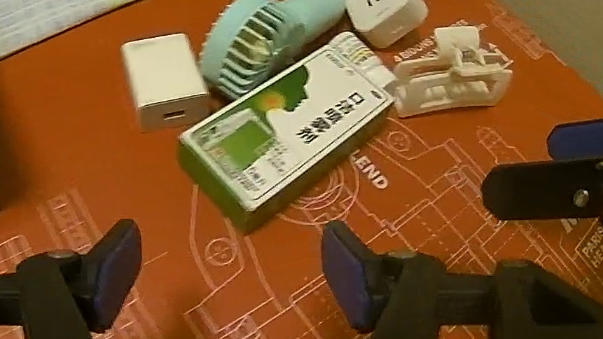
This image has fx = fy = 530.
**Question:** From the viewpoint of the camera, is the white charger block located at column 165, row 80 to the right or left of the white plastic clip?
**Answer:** left

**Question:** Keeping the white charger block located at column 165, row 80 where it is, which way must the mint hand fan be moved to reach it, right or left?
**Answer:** left

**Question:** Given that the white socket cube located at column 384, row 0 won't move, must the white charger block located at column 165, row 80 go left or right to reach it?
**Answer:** right

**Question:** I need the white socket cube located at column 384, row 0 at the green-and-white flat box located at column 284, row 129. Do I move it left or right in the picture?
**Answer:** left

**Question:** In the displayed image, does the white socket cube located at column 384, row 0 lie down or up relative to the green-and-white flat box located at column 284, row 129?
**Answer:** up

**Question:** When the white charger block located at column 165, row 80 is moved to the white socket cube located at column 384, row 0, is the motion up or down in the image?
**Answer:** up

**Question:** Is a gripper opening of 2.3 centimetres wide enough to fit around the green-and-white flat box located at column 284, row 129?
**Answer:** No

